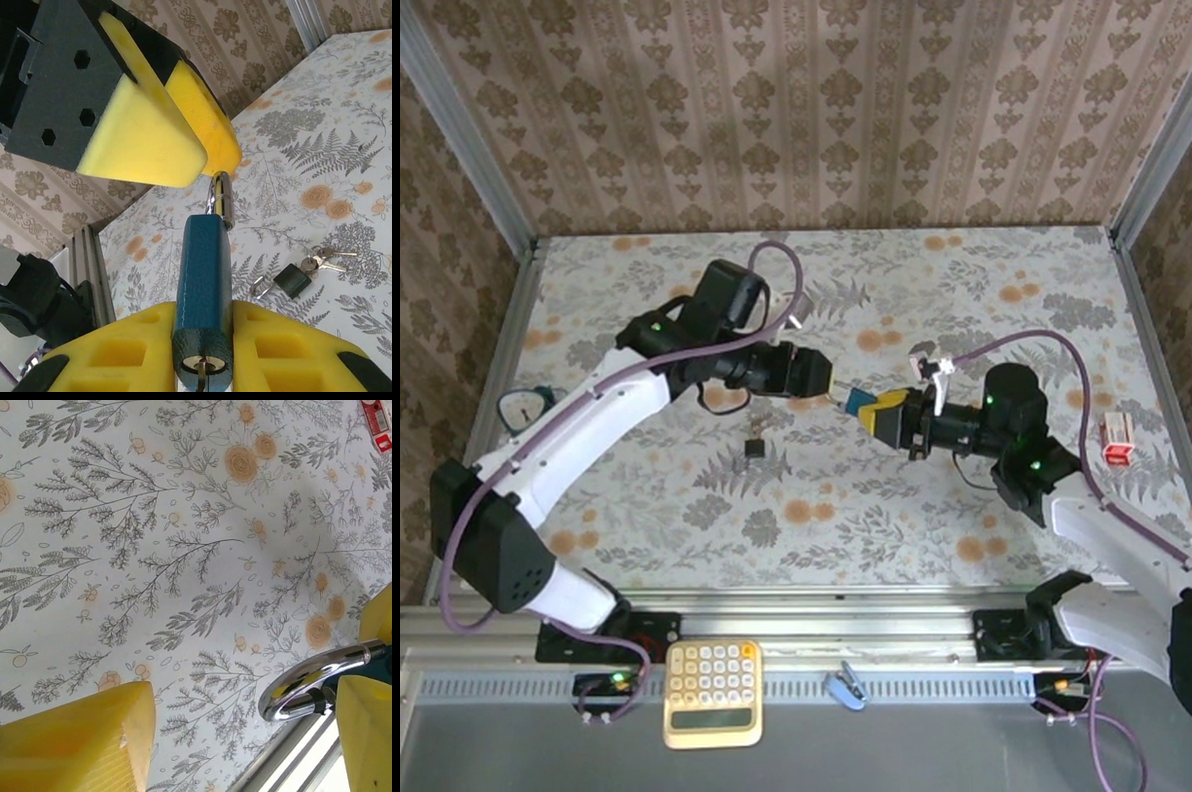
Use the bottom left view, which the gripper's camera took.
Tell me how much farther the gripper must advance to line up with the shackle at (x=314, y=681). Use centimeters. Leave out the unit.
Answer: 1.1
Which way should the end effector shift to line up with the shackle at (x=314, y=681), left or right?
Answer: right
